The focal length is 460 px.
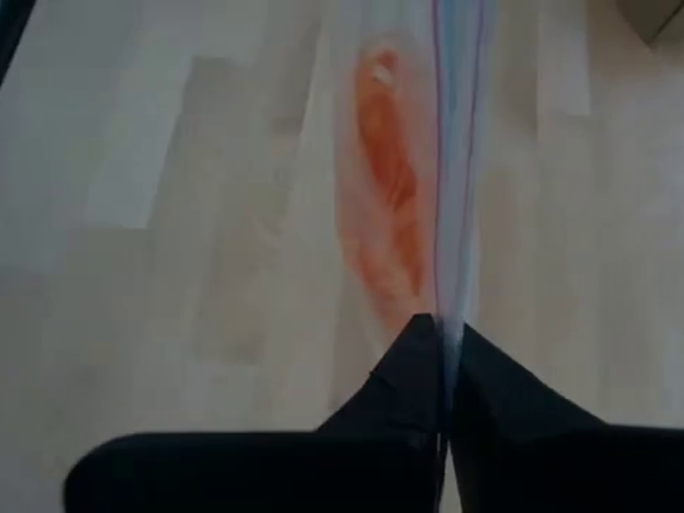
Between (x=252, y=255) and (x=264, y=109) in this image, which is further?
(x=264, y=109)

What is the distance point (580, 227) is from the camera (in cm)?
31.3

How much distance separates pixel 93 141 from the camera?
0.325 metres

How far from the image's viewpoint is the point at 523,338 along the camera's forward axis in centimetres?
29.0

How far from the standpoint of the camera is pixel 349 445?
3.5cm

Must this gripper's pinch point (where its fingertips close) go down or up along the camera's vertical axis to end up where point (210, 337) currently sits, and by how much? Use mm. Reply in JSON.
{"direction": "down", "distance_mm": 30}

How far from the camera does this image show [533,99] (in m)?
0.342

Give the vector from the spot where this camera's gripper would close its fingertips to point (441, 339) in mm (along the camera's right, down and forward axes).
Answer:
(-3, -3, -20)

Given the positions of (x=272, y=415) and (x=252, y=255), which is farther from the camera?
(x=252, y=255)

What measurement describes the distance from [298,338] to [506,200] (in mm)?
171

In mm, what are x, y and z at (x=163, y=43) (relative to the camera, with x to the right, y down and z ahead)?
(-128, -154, 349)

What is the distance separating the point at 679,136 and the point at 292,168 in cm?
30.0

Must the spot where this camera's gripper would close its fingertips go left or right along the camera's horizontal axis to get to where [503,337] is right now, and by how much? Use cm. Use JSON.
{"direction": "right", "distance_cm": 8.3}

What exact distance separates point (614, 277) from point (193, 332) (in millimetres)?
280

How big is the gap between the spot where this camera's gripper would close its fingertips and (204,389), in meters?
0.209

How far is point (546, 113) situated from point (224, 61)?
0.243 m

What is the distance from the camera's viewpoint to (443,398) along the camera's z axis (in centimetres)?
8.3

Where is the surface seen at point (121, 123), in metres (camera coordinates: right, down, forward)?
(-0.148, -0.090, 0.330)

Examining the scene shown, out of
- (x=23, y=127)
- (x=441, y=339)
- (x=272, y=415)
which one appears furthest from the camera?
(x=23, y=127)

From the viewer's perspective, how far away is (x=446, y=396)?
0.084m

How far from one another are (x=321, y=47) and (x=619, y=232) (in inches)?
10.16

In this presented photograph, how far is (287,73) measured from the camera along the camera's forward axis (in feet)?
1.127

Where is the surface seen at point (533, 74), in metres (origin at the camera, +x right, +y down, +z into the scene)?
(0.150, -0.142, 0.348)

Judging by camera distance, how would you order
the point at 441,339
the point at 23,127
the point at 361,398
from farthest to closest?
the point at 23,127, the point at 441,339, the point at 361,398

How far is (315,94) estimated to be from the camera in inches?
13.34

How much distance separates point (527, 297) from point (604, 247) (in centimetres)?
7.1
